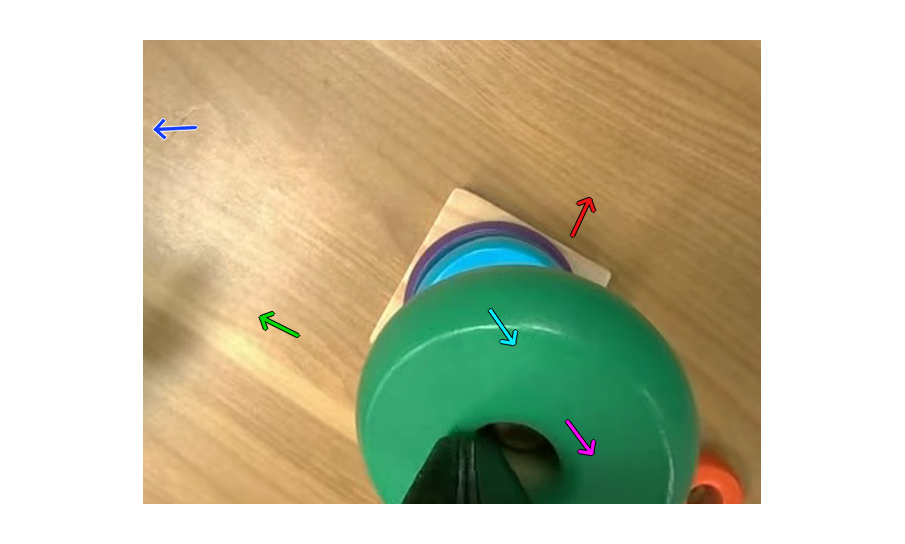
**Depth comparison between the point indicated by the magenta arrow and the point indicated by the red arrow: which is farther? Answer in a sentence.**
The more distant is the point indicated by the red arrow.

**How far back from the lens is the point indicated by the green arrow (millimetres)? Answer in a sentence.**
That's 293 millimetres.

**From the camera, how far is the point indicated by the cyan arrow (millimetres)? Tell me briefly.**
90 millimetres.

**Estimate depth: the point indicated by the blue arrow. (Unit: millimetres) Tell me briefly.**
Around 287 millimetres.

